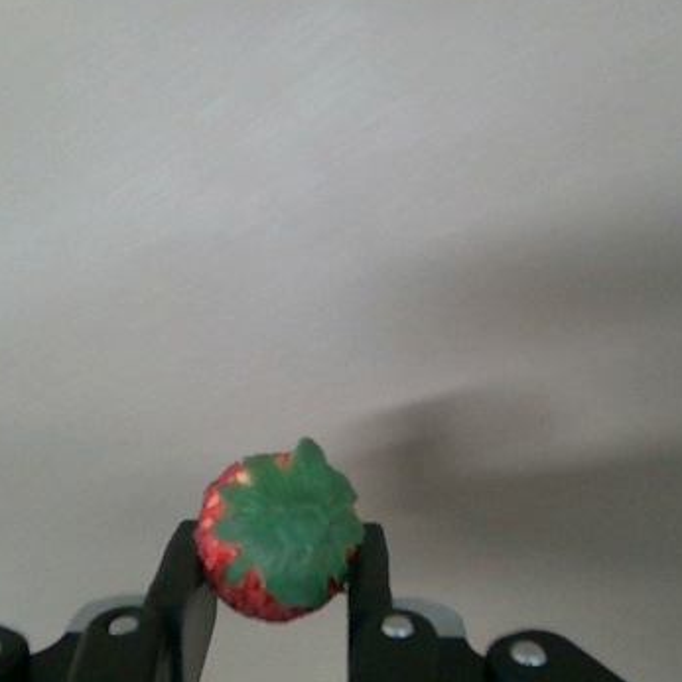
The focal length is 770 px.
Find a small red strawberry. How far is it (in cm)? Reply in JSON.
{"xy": [278, 533], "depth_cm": 14.1}
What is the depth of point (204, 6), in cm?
21.4
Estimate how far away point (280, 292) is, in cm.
22.0
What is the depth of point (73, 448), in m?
0.241
